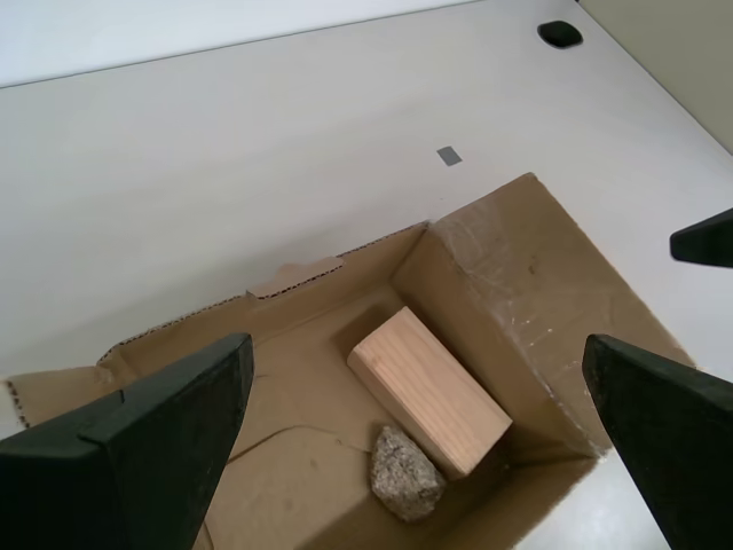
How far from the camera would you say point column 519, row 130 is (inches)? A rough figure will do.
It's 23 in away.

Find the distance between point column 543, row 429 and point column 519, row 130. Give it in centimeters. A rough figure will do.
About 42 cm, straight-line.

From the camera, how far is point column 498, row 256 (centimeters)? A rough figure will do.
Depth: 31 cm.

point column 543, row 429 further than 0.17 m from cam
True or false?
true

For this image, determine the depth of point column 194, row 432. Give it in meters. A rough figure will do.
Around 0.08 m.

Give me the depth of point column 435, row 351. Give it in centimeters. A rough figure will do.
Estimated at 36 cm.

